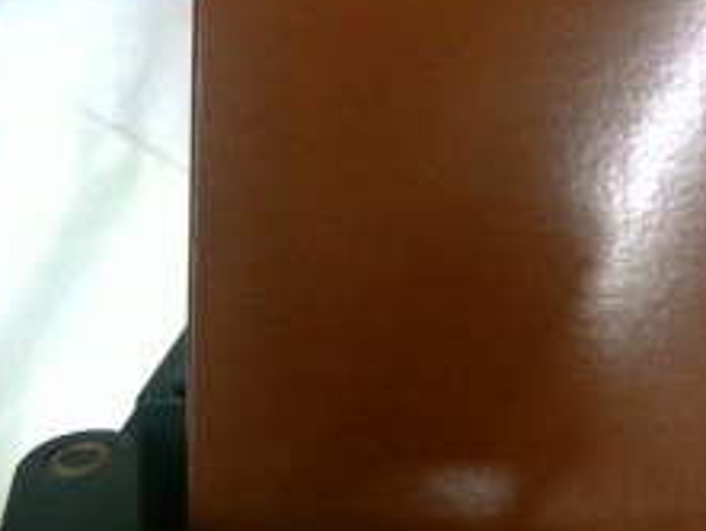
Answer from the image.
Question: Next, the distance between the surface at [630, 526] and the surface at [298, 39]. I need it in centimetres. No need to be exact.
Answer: 6 centimetres

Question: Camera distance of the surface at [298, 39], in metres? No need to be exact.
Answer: 0.07 metres

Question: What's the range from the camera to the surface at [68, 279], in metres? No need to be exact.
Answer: 0.23 metres

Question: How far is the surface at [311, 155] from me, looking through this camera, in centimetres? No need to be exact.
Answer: 7 centimetres

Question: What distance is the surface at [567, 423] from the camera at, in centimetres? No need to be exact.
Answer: 7 centimetres

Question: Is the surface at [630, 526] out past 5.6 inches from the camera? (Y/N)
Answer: N

